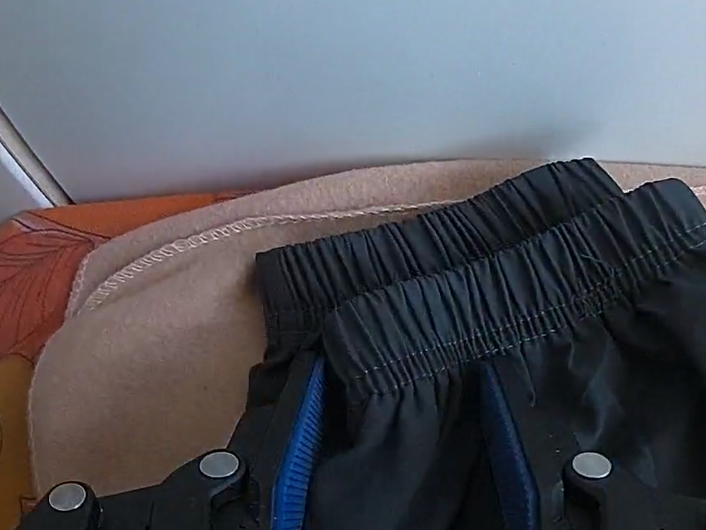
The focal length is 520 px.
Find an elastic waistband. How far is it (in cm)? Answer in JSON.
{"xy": [387, 338], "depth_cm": 10.4}
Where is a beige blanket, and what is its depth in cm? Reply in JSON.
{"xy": [138, 387], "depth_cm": 10.8}
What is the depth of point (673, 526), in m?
0.061
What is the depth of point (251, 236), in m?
0.128
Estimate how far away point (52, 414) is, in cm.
10.2
